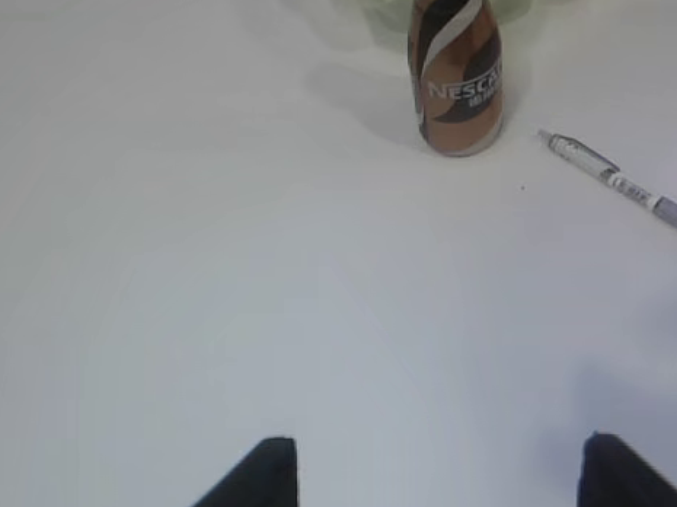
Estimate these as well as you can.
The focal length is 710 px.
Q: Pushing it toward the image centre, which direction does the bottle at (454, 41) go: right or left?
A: left
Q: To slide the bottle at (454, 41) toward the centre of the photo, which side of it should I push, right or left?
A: right
